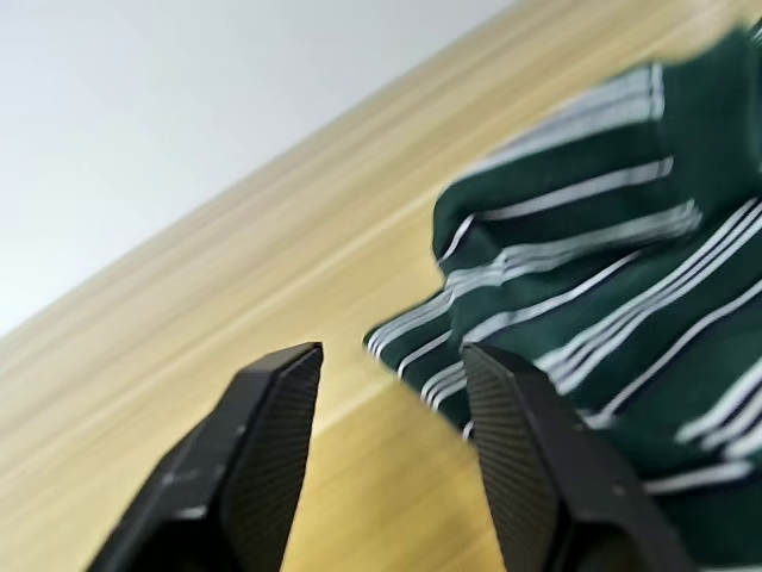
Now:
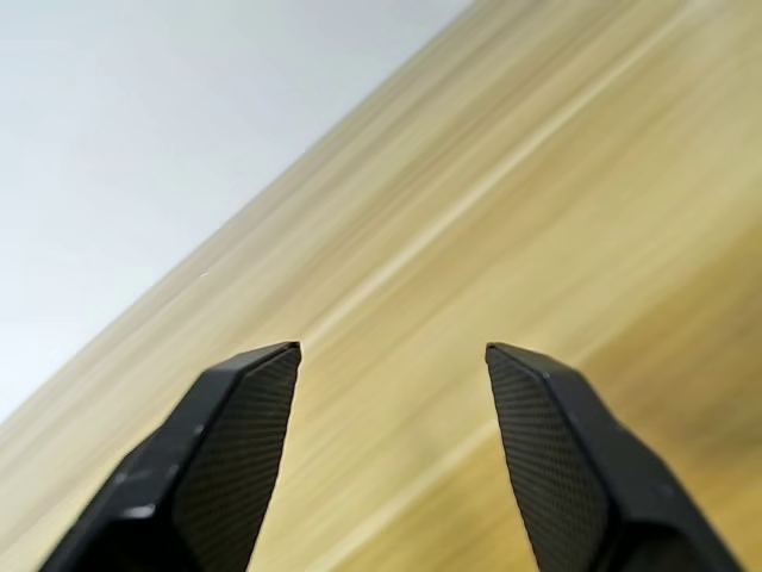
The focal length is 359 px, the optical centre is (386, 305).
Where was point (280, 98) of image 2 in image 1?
[324, 44]
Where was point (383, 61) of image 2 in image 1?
[425, 27]
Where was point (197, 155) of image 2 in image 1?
[236, 87]
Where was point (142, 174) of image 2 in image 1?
[180, 96]
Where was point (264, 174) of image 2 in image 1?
[297, 118]
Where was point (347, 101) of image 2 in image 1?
[385, 60]
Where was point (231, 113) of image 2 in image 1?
[276, 51]
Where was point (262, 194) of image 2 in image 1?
[291, 139]
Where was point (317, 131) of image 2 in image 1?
[353, 84]
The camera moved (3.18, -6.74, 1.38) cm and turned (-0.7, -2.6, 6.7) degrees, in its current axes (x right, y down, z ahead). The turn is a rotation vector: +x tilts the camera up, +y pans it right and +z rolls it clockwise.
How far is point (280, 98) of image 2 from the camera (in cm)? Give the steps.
In image 1: (324, 44)
Lens distortion: small
Corrected for the turn = (324, 44) rotated by (0.7, 2.6, -6.7) degrees = (310, 48)
Parallax in y = 48 − 98 = -50 px
Pixels from centre = 48 − 305 = -257 px
Depth = (focal length × move down − pixels from centre × move ahead) ÷ parallax = (359 × (-6.74) − (-257) × 1.38) ÷ (-50) = (-2419.66 − (-354.66)) ÷ (-50) = -2065 ÷ (-50) = 41.3 cm
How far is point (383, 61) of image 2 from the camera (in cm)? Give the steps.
In image 1: (425, 27)
Lens distortion: small
Corrected for the turn = (425, 27) rotated by (0.7, 2.6, -6.7) degrees = (408, 15)
Parallax in y = 15 − 61 = -46 px
Pixels from centre = 15 − 305 = -290 px
Depth = (focal length × move down − pixels from centre × move ahead) ÷ parallax = (359 × (-6.74) − (-290) × 1.38) ÷ (-46) = (-2419.66 − (-400.2)) ÷ (-46) = -2019.46 ÷ (-46) = 43.9 cm
